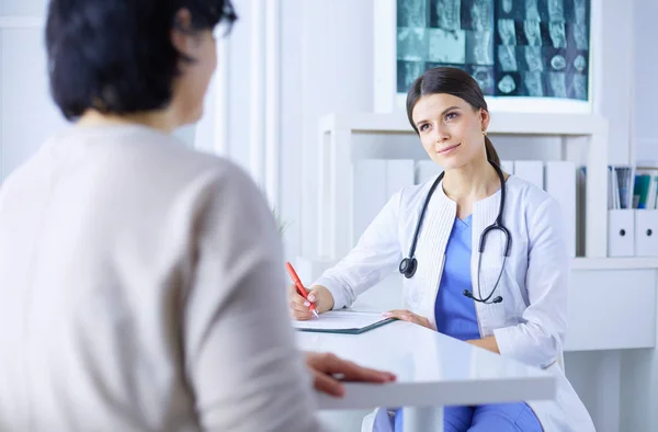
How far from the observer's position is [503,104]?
286 cm

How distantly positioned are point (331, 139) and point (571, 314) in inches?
40.1

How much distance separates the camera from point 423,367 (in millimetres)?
967

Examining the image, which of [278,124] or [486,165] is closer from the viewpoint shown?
[486,165]

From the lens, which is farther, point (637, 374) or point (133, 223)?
point (637, 374)

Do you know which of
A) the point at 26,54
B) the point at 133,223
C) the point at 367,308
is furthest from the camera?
the point at 26,54

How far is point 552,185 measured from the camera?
264 centimetres

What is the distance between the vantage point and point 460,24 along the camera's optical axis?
9.20 ft

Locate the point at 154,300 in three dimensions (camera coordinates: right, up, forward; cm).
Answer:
(-14, -7, 58)

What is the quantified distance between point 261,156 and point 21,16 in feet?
3.19

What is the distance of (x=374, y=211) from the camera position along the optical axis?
2549 mm

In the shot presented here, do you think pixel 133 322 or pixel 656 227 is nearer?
pixel 133 322

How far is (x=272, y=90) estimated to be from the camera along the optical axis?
2.74 m

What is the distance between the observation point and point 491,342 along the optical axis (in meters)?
1.60

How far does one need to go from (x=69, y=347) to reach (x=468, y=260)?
4.33ft

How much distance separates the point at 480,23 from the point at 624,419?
163 cm

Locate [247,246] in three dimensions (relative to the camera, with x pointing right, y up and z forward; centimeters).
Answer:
(-6, -2, 58)

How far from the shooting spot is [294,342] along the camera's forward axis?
0.61m

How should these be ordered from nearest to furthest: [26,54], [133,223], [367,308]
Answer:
[133,223] → [367,308] → [26,54]

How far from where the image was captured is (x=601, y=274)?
261 cm

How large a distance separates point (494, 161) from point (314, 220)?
96 centimetres

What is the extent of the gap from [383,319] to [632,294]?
4.98 ft

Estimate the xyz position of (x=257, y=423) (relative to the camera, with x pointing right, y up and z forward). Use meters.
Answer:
(-0.05, -0.16, 0.57)
